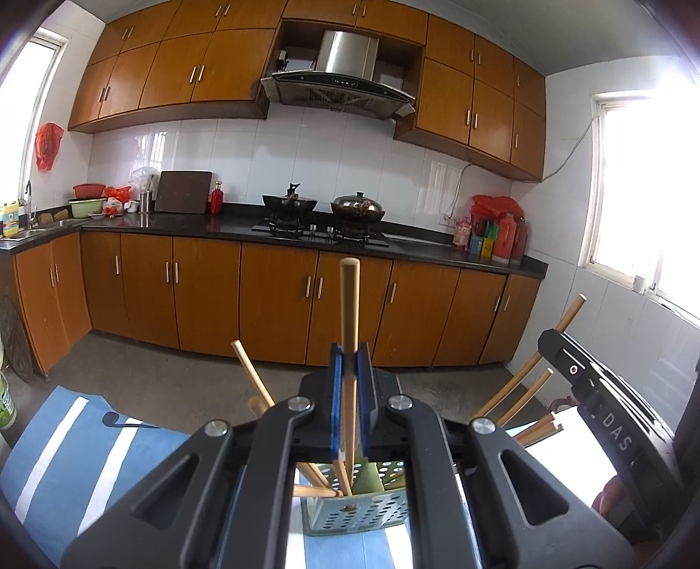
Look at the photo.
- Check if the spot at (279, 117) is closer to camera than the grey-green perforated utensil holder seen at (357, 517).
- no
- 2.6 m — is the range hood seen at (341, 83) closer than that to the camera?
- yes
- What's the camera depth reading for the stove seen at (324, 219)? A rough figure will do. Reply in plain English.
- In this image, the depth of the stove seen at (324, 219) is roughly 1.6 m.
